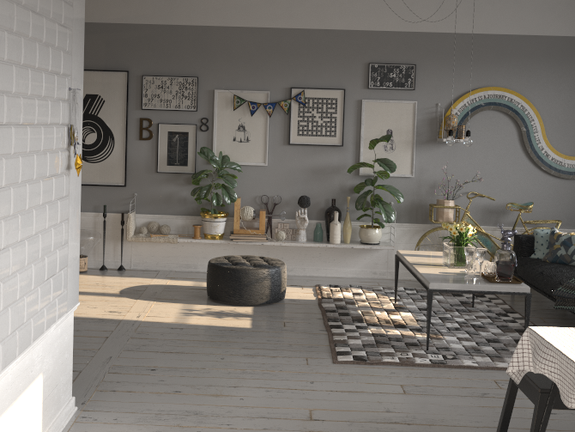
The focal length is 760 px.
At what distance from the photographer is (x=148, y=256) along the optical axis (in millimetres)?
8164

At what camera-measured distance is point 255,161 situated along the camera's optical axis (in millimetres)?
8050

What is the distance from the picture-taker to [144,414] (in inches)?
165

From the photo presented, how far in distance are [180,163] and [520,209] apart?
11.8ft

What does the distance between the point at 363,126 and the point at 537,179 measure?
193 centimetres

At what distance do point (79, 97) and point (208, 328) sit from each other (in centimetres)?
258

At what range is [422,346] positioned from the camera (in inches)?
222

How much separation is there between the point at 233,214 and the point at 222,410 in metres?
3.99

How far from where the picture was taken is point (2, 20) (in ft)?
8.97

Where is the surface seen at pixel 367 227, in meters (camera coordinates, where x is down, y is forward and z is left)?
(0.11, 8.06, -0.84)

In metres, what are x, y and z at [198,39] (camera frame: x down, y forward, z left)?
(-1.87, 7.91, 0.94)

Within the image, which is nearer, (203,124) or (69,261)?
(69,261)

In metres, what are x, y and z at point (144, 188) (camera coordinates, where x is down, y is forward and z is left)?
(-0.29, 8.08, 1.53)

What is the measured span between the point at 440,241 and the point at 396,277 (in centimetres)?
146

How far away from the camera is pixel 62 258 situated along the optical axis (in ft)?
12.2

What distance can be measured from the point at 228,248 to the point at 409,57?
9.18 feet

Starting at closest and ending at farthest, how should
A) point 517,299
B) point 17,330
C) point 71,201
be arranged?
point 17,330 < point 71,201 < point 517,299

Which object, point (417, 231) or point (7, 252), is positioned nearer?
point (7, 252)

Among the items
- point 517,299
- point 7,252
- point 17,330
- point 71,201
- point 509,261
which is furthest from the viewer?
point 517,299

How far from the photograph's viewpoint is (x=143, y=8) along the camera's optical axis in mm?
7855

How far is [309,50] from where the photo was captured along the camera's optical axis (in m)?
7.94

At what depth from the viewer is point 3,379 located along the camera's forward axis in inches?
120

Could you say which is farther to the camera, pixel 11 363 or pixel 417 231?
pixel 417 231
